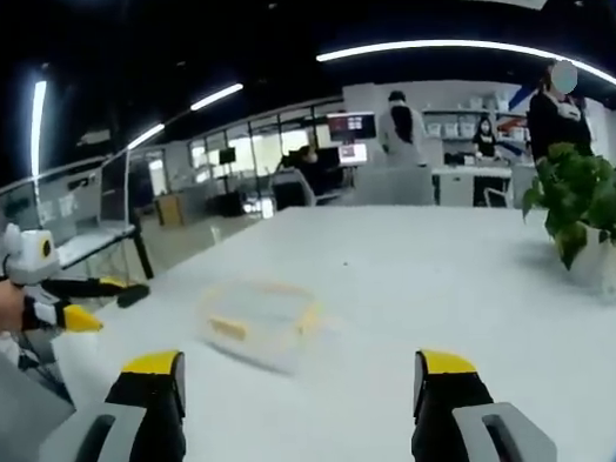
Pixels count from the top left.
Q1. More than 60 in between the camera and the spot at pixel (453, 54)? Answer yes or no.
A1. Yes

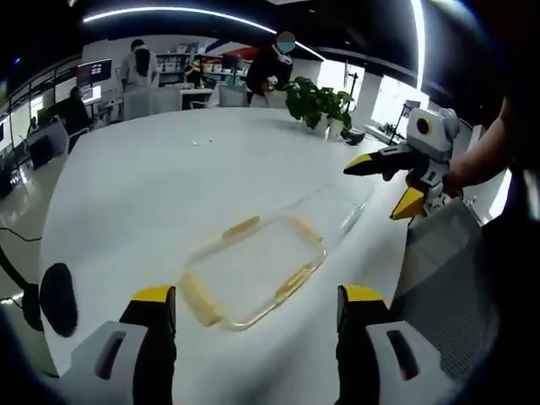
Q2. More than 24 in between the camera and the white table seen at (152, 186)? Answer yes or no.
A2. No

